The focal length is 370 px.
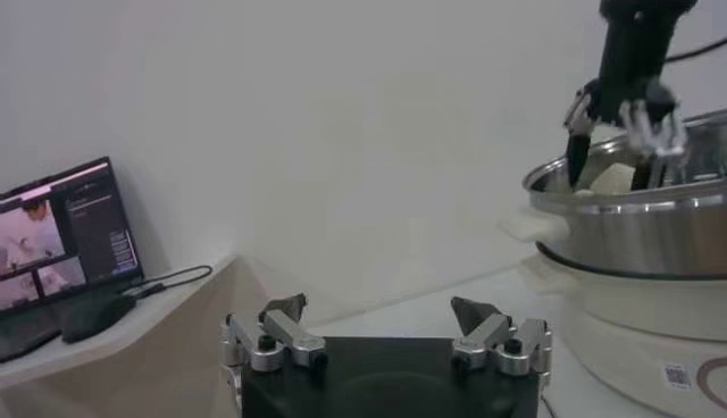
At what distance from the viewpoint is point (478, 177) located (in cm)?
69.2

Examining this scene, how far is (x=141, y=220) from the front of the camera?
73.8 centimetres

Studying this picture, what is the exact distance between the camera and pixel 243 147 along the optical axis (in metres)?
0.698

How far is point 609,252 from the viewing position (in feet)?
1.047

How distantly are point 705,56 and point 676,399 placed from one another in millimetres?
602

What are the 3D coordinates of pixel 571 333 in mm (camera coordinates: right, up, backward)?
(236, -140, -424)

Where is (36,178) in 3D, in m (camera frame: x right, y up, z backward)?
(-0.651, 0.063, -0.733)

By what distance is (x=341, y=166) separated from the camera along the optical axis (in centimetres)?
69.8

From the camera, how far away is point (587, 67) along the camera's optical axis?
644 millimetres

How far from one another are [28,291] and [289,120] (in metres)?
0.636

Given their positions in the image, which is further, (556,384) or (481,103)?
(481,103)

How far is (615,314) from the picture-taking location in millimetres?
342

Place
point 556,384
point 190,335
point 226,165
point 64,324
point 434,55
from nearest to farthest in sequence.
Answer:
1. point 556,384
2. point 64,324
3. point 434,55
4. point 226,165
5. point 190,335

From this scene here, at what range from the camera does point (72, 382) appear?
82.0 centimetres

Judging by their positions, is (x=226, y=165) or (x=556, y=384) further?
(x=226, y=165)

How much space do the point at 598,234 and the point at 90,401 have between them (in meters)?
1.041

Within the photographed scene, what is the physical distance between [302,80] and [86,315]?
0.484 m

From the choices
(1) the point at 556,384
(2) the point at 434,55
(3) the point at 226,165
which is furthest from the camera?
(3) the point at 226,165

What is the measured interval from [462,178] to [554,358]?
13.47 inches

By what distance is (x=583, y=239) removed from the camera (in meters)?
0.338

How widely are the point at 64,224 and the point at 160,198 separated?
0.196m

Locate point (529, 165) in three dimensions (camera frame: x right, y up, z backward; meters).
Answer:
(0.303, 0.083, -0.684)

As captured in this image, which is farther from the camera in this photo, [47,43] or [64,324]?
[47,43]
